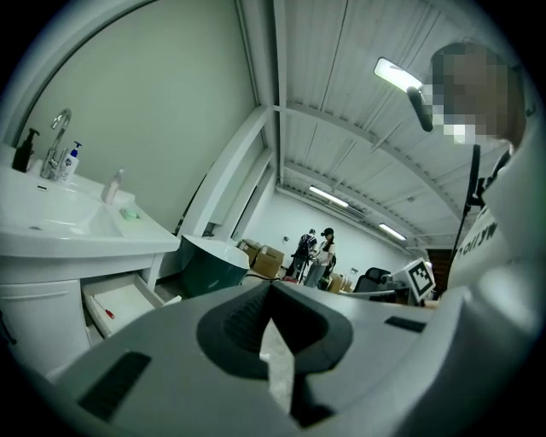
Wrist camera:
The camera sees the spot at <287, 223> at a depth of 3.95 meters.
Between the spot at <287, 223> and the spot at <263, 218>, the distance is 0.76 meters.
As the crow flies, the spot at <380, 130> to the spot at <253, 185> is 2.32 meters.
